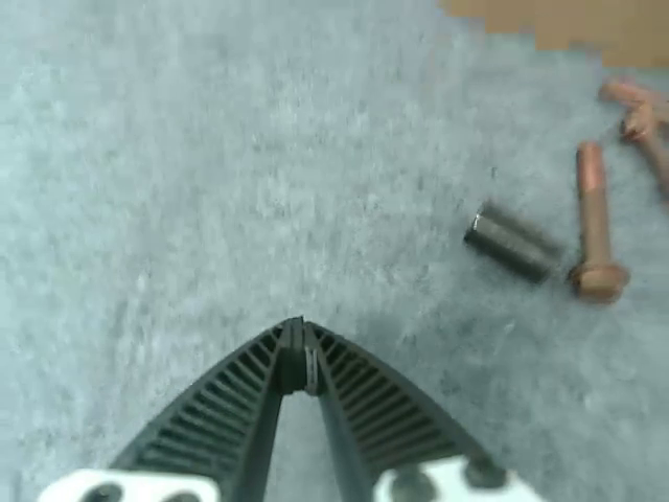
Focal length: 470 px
(1) Is the sleeve seen at (512, 244) at less than 10 cm from the camera? Write 1 for yes and 0 for no.
Solution: 0
(2) Judging by depth only, is point (590, 304) nearer to the viewer than point (500, 116)? Write 1 for yes and 0 for no.
Solution: 1
(3) So how far is point (418, 247) from point (295, 205), in cm? Round it.
Solution: 6 cm.
(4) Distance of point (299, 176) from the lens, in cm? Round it.
Solution: 21 cm.
